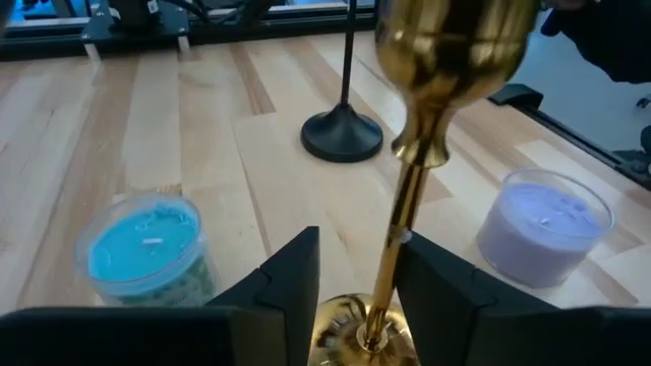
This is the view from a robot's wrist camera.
wrist cam says up or down from the gripper axis for the gold stem at pixel <399, 239>? Answer: Up.
How much do the fingers need to go left or right to get in line with the gold stem at pixel <399, 239>? (in inches) Answer: Right: 0.3 in.
What's the z-distance of the gold stem at pixel <399, 239> from the camera? (in inches) Answer: 3.4 in.
